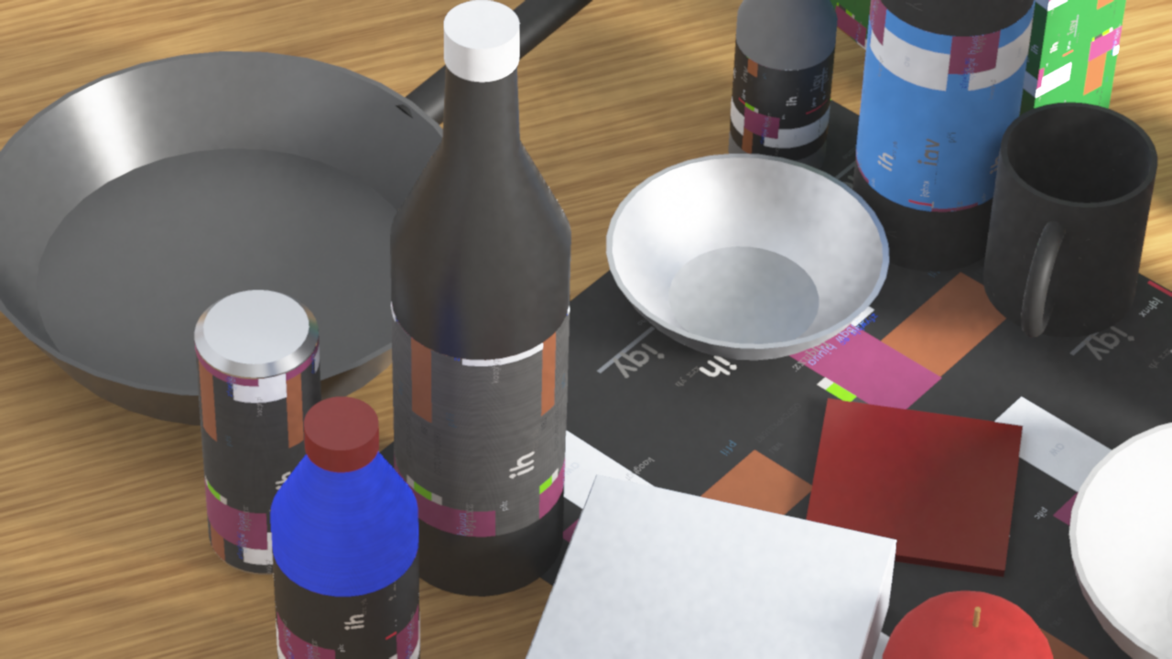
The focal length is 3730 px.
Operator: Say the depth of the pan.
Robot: about 183 cm
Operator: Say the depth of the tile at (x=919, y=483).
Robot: about 171 cm
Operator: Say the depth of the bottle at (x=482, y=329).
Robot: about 155 cm
